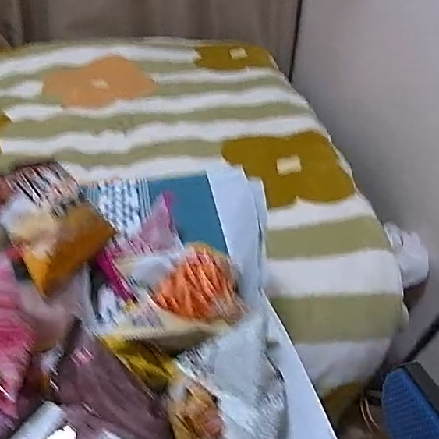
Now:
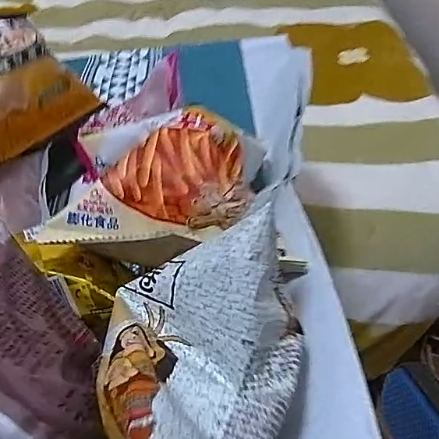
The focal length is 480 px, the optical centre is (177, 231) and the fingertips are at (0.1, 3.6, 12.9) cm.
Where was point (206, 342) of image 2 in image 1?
[234, 387]
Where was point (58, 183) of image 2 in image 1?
[91, 292]
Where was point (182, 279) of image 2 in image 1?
[217, 354]
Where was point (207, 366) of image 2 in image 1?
[235, 399]
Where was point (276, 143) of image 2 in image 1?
[245, 259]
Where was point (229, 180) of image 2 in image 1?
[228, 292]
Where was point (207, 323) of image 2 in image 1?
[234, 377]
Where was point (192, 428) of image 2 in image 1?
[240, 427]
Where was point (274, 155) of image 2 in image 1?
[245, 268]
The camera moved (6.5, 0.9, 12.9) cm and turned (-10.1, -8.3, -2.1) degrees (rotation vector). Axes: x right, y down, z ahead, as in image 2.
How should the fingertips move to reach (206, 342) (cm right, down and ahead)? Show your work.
Match in image 1: (234, 387)
Lens distortion: small
With the camera's turn undone = (234, 387) rotated by (10.1, 8.3, 2.1) degrees = (298, 304)
Disparity in x = 298 - 206 = 92 px
Pixels from centre = 298 - 177 = 121 px
Depth = (focal length * move right - pixels from centre * move ahead) / disparity = (480 * 6.5 - 121 * 12.9) / 92 = (3120 - 1560.9) / 92 = 1559.1 / 92 = 16.9 cm
Right of the camera = (x - centre x) * depth / focal length = (206 - 177) * 16.9 / 480 = 1.0 cm
Down from the camera = (y - centre y) * depth / focal length = (342 - 231) * 16.9 / 480 = 3.9 cm
From the fingertips = (right, down, depth) - fingertips = (1.0, 3.9, 16.9) - (0.1, 3.6, 12.9) = (0.9, 0.3, 4.0) cm
Between the fingers? no
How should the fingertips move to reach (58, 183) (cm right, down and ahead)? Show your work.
Match in image 1: (91, 292)
Lens distortion: small
With the camera's turn undone = (91, 292) rotated by (10.1, 8.3, 2.1) degrees = (161, 205)
Disparity in x = 161 - 58 = 103 px
Pixels from centre = 161 - 177 = -16 px
Depth = (focal length * move right - pixels from centre * move ahead) / disparity = (480 * 6.5 - (-16) * 12.9) / 103 = (3120 - (-206.4)) / 103 = 3326.4 / 103 = 32.3 cm
Right of the camera ≈ -8.2 cm
Down from the camera ≈ -3.3 cm
From the fingertips = (right, down, depth) - fingertips = (-8.2, -3.3, 32.3) - (0.1, 3.6, 12.9) = (-8.3, -6.9, 19.4) cm
Between the fingers? no
